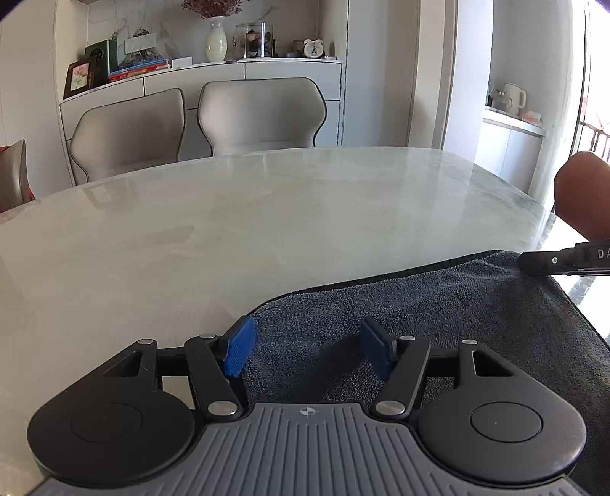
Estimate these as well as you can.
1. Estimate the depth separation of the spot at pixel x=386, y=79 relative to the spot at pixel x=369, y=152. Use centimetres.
~61.2 centimeters
